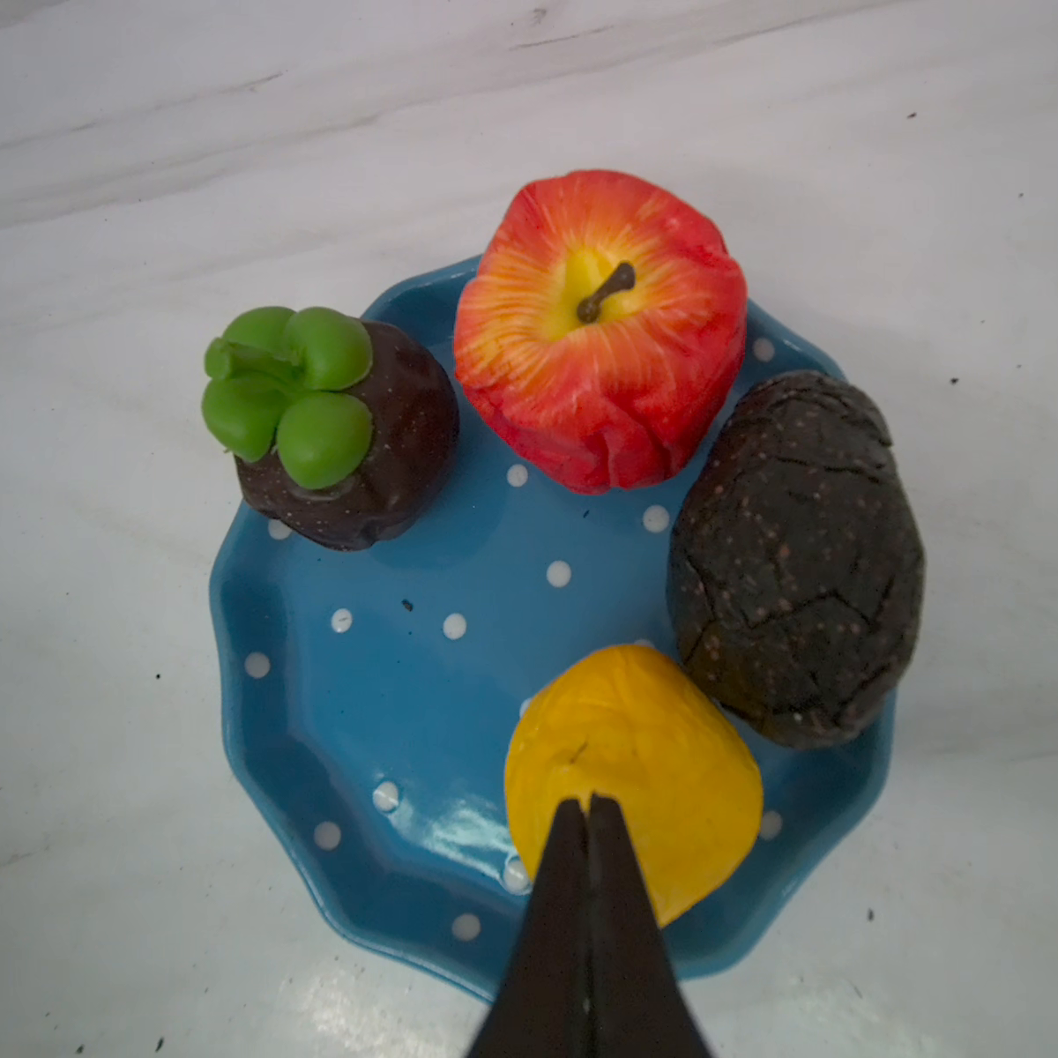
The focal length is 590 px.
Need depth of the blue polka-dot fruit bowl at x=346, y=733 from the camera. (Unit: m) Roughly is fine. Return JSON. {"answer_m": 0.18}
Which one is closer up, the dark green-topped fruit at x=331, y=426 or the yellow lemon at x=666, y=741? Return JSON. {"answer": "yellow lemon"}
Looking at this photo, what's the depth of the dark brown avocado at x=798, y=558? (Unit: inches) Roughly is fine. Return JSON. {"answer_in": 5}
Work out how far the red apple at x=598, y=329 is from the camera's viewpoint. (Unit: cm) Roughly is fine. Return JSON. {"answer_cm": 12}
